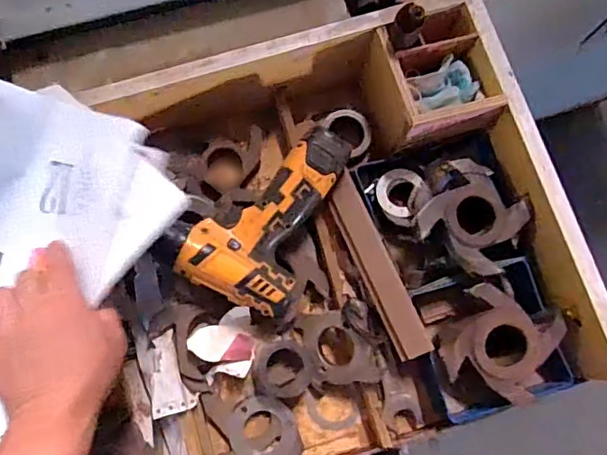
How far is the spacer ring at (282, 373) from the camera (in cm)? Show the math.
Endpoints: (282, 338), (282, 401)
Physical size ≈ 6.5 cm
Size in pixels = 401 - 338 = 63 px
Focal length ≈ 510 px
Distance from the camera = focal length * physical size / size in pixels = 510 * 6.5 / 63 = 52.6 cm
